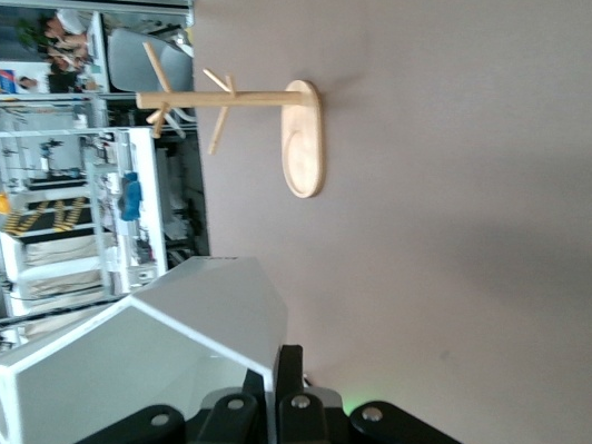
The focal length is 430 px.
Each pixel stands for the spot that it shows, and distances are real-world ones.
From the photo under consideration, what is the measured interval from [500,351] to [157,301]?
46.5 centimetres

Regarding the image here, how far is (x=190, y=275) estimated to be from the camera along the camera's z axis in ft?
0.58

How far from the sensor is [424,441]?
0.324 feet

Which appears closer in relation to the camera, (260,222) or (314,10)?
(314,10)

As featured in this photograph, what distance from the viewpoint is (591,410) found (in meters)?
0.41

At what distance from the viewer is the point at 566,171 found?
0.39m

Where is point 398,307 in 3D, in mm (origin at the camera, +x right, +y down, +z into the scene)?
(156, 129, 650)

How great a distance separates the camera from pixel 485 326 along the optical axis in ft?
1.67

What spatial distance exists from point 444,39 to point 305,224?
1.526 feet

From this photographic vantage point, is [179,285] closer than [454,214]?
Yes

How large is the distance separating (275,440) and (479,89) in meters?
0.44

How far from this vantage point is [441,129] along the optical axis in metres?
0.52

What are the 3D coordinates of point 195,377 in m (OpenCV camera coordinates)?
(-0.046, 0.071, 0.199)

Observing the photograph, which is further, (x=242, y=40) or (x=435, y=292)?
(x=242, y=40)

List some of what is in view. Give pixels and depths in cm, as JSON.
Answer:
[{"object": "cup", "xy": [138, 375], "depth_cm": 18.1}]

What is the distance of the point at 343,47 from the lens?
66.8 cm

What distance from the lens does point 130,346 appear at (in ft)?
0.58

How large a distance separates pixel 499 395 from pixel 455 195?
243 millimetres
